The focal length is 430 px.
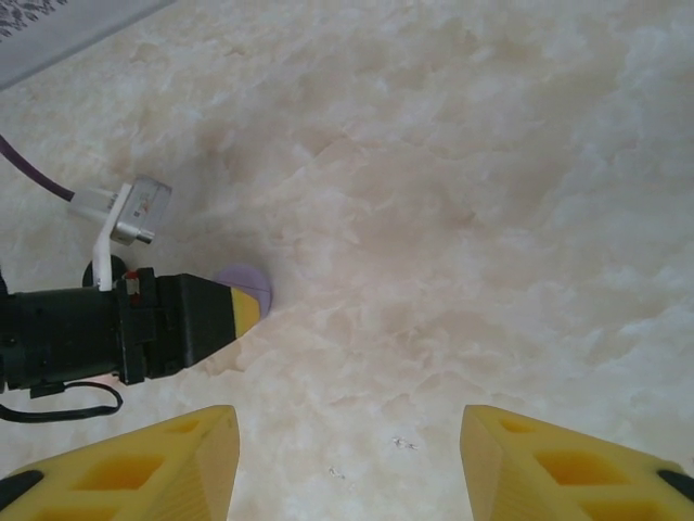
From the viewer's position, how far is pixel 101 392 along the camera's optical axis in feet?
1.30

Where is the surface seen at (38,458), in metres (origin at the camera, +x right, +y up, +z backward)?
(-0.301, -0.188, -0.411)

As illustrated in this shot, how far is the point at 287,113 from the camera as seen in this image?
38.6cm

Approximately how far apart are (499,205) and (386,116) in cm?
11.9

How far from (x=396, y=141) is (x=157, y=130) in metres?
0.28

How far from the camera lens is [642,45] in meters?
0.27

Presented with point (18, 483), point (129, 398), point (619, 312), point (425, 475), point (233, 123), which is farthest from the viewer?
point (233, 123)

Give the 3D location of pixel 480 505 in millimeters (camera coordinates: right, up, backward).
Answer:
(26, -46, -82)

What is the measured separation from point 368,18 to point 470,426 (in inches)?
14.98

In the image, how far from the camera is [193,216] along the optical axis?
15.88 inches

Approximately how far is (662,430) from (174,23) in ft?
1.94

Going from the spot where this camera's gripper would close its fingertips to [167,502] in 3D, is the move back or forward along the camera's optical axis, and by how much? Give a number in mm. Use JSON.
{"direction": "back", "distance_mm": 32}

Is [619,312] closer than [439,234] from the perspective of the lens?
Yes

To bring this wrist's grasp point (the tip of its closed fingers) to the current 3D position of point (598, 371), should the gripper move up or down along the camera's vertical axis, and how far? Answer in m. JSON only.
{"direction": "down", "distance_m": 0.024}

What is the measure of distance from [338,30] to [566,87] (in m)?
0.21

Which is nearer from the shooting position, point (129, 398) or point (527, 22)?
point (527, 22)

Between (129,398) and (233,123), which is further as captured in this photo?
(233,123)

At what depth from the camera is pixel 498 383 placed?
25.7cm

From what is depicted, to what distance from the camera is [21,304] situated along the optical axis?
0.22 metres

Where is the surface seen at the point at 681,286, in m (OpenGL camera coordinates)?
(0.183, -0.011, -0.231)

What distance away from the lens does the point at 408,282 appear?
0.30 metres

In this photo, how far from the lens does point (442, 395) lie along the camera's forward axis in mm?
269

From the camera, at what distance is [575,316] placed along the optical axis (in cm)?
24.9

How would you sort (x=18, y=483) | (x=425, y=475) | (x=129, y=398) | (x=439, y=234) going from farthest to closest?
1. (x=129, y=398)
2. (x=439, y=234)
3. (x=425, y=475)
4. (x=18, y=483)

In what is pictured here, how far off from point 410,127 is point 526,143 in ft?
0.28

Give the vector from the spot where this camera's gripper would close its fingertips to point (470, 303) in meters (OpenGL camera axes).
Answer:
(0.079, 0.011, -0.183)

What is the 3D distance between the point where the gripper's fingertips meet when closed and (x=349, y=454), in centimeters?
21.2
